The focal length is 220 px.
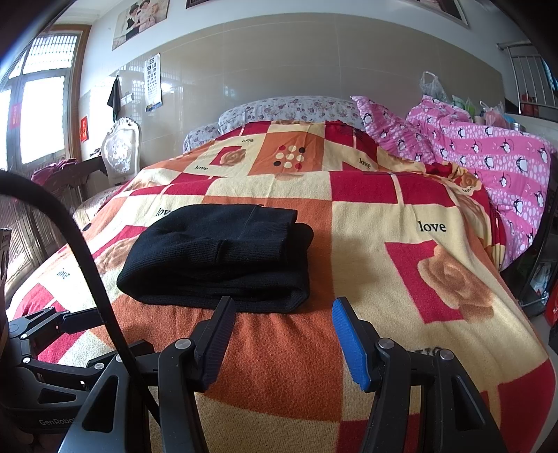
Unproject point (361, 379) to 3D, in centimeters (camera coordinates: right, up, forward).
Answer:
(3.1, -4.9, 6.6)

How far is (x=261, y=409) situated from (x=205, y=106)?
5.452 ft

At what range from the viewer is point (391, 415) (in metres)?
0.04

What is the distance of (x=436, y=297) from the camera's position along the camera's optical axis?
179mm

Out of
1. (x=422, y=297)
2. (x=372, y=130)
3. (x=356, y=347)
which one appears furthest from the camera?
(x=372, y=130)

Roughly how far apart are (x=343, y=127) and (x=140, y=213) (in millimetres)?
891

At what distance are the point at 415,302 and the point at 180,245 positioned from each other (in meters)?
0.23

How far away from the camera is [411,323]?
15.9 cm

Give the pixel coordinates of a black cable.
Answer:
(83, 251)

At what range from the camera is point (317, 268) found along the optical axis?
244 millimetres

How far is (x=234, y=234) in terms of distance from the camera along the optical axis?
0.23 m

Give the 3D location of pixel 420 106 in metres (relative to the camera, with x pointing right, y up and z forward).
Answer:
(0.901, 0.910, 0.941)

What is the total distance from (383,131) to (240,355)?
109.5cm

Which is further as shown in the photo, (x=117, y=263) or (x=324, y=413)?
(x=117, y=263)

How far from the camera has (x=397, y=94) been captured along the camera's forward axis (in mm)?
1008

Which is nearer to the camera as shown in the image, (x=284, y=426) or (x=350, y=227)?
(x=284, y=426)

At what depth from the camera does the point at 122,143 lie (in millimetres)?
1191

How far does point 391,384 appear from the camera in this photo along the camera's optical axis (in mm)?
52
